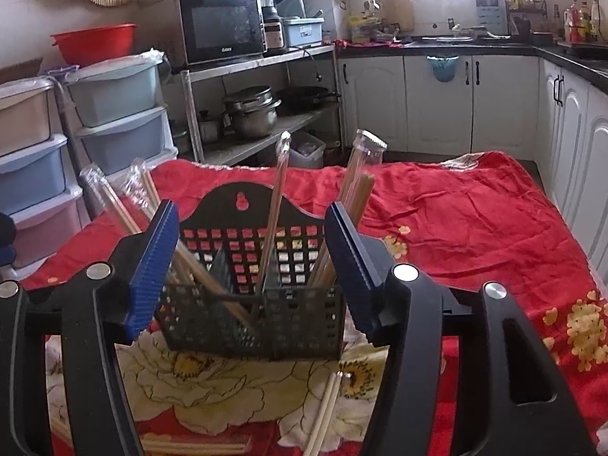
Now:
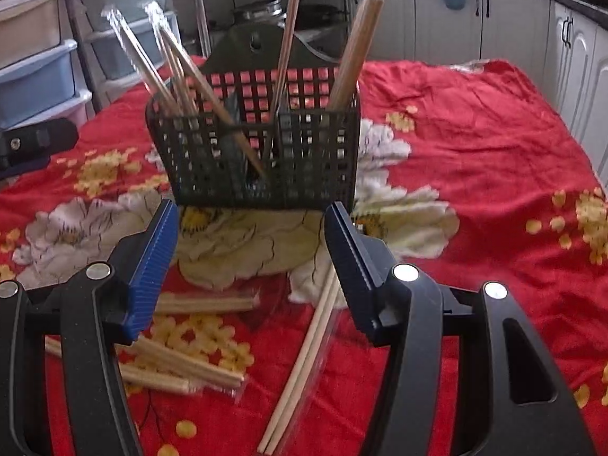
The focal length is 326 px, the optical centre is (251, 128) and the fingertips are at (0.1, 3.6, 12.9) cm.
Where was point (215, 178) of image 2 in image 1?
[205, 331]
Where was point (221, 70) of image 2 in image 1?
[208, 226]
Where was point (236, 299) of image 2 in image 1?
[228, 445]
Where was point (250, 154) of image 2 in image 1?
[238, 313]
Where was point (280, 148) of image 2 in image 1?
[268, 313]
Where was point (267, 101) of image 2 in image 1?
[255, 255]
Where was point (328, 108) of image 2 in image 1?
[314, 282]
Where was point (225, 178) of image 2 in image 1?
[215, 332]
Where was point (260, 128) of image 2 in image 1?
[247, 299]
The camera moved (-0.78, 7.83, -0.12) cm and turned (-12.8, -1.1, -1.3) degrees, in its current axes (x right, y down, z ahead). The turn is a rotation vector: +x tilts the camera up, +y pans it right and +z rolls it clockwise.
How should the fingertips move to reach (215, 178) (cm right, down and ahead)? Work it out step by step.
In image 1: (205, 331)
Lens distortion: too large to triangulate
Depth ≈ 28.7 cm
Right of the camera = (x − centre x) × depth / focal length = (215 − 251) × 28.7 / 326 = -3.2 cm
Down from the camera = (y − centre y) × depth / focal length = (178 − 128) × 28.7 / 326 = 4.4 cm
Offset = (right, down, depth) − fingertips = (-3.2, 4.4, 28.7) − (0.1, 3.6, 12.9) = (-3.3, 0.8, 15.8) cm
Would closing now pinch that exact spot? no
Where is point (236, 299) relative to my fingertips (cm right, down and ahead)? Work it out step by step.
In image 1: (228, 445)
Lens distortion: too large to triangulate
Depth ≈ 21.1 cm
Right of the camera ≈ -1.1 cm
Down from the camera ≈ 12.3 cm
Offset = (right, down, depth) − fingertips = (-1.1, 12.3, 21.1) − (0.1, 3.6, 12.9) = (-1.2, 8.7, 8.2) cm
Would closing now pinch that exact spot? no
